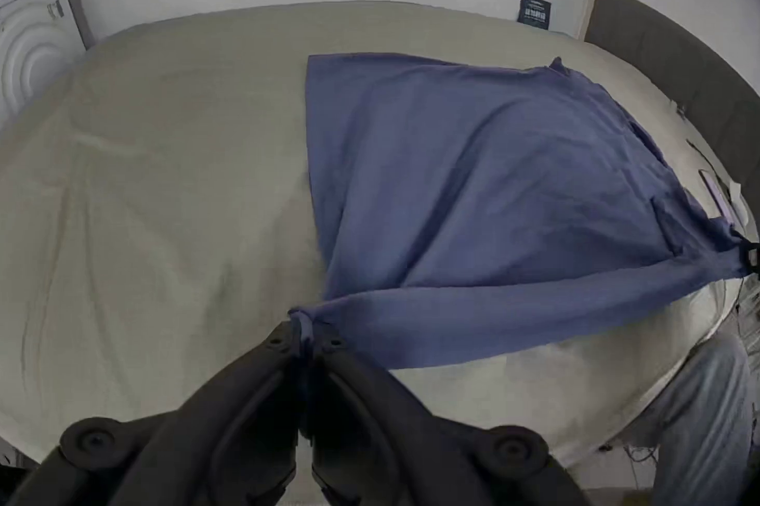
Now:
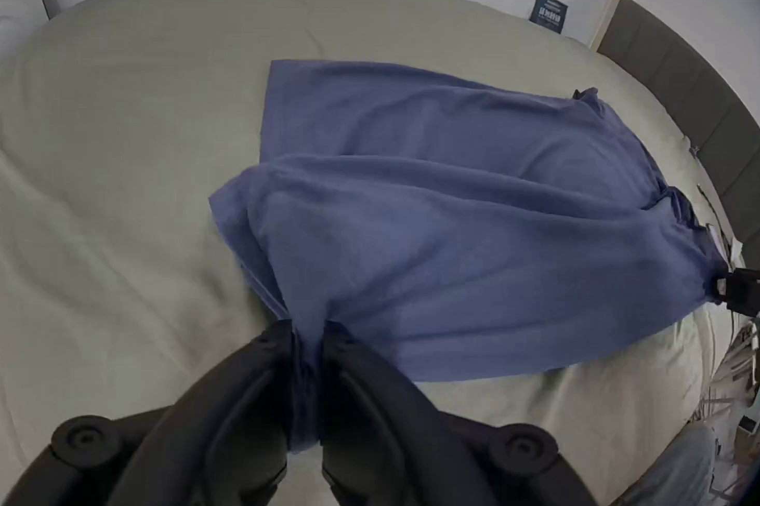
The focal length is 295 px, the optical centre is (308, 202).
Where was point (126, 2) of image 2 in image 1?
[163, 30]
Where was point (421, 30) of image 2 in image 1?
[416, 35]
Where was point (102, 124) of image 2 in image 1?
[181, 105]
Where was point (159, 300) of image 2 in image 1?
[251, 190]
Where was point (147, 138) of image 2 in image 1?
[223, 109]
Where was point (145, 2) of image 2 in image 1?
[183, 29]
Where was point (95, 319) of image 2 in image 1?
[198, 210]
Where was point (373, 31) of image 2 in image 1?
[378, 39]
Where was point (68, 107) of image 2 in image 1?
[144, 99]
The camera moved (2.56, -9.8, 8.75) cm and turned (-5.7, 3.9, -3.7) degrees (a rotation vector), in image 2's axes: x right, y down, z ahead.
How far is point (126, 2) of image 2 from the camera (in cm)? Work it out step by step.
In image 1: (163, 30)
Lens distortion: too large to triangulate
Depth: about 55.4 cm
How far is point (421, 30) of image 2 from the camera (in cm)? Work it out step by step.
In image 1: (416, 35)
Lens distortion: too large to triangulate
Depth: about 42.6 cm
